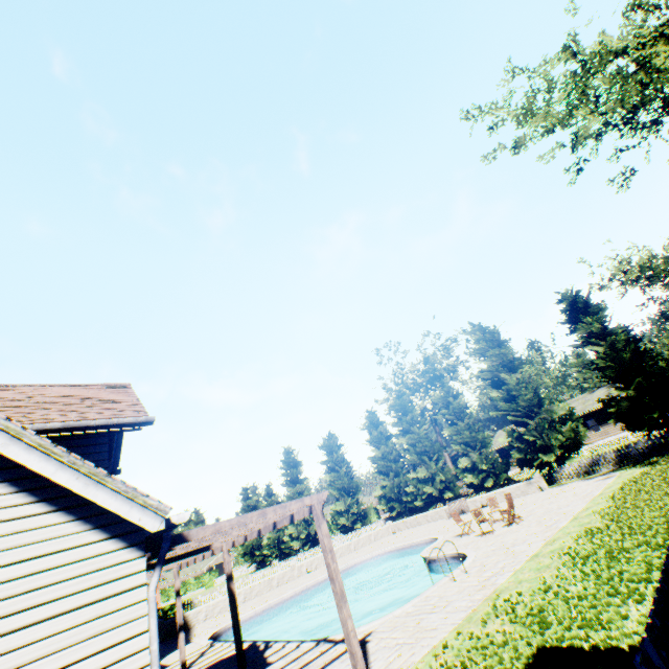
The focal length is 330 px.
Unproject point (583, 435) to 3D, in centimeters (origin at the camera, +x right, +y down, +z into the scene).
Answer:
(1860, 752, 2495)

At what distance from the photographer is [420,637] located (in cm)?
709

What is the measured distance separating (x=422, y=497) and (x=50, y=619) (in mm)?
30349

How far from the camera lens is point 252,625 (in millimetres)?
17188

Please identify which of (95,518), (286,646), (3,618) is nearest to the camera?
(3,618)

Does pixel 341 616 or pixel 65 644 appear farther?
pixel 341 616

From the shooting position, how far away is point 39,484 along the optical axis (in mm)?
4410

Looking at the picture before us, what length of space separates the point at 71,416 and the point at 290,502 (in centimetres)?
429

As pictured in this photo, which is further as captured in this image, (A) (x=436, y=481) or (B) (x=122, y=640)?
(A) (x=436, y=481)

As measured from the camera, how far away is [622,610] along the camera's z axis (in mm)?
5461

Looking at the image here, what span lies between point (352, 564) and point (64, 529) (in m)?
22.4

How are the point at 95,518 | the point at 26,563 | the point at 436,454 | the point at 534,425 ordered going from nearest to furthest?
1. the point at 26,563
2. the point at 95,518
3. the point at 534,425
4. the point at 436,454

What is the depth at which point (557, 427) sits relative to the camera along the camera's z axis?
23.7m

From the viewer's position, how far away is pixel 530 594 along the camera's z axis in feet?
23.7

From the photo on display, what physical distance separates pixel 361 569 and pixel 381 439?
600 inches

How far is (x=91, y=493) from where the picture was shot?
4348mm

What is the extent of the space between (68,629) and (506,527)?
16387 mm

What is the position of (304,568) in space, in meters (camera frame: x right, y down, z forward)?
(-2.23, 17.48, 25.03)

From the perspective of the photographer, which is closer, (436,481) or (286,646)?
(286,646)

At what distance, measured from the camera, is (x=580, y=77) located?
16.5 meters

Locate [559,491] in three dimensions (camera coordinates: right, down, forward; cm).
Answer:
(1307, 913, 1941)

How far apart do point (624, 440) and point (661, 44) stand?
134ft

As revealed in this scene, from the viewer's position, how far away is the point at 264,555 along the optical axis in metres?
52.6
